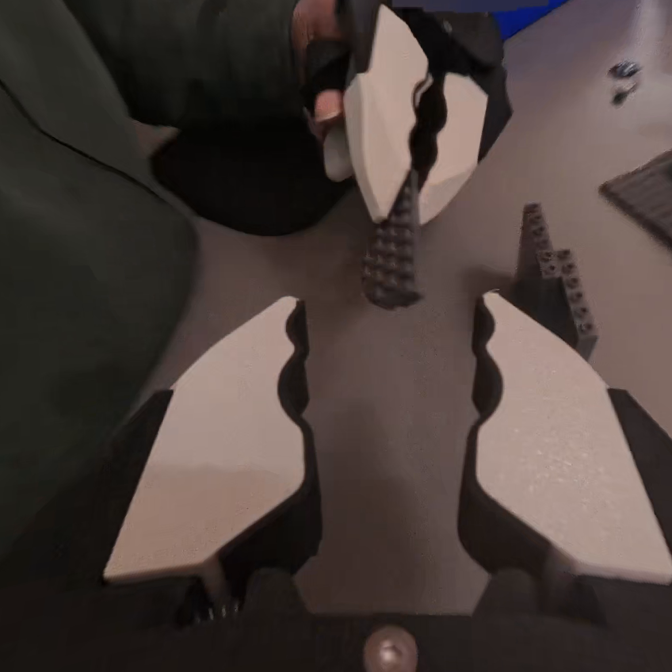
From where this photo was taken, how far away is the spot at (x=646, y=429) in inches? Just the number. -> 3
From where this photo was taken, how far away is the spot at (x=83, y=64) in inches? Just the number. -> 12
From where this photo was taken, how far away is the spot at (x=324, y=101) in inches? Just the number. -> 8
